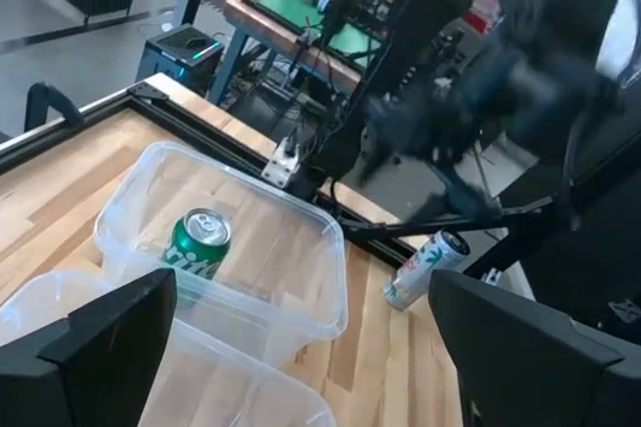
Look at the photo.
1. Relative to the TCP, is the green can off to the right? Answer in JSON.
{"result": false}
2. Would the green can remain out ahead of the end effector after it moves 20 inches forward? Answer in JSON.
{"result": false}
